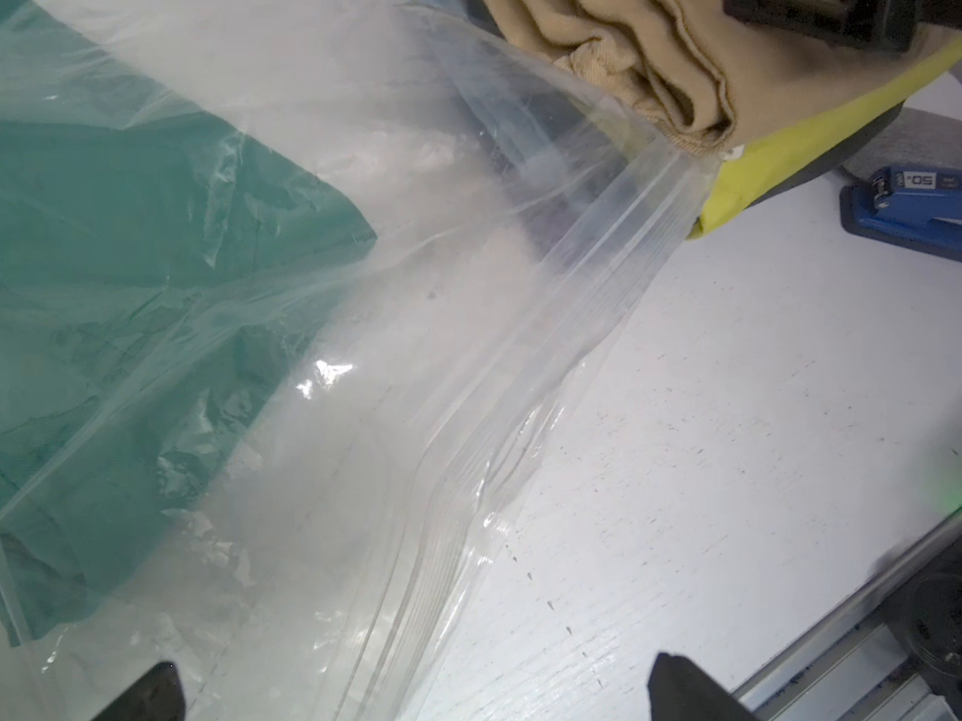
| gripper-frame vertical shift to the cloth at (724,80) | 4.5 inches up |
| end effector to the cloth at (724,80) axial | 7.1 inches |
| the cloth at (724,80) side-to-side offset | 5.1 inches right |
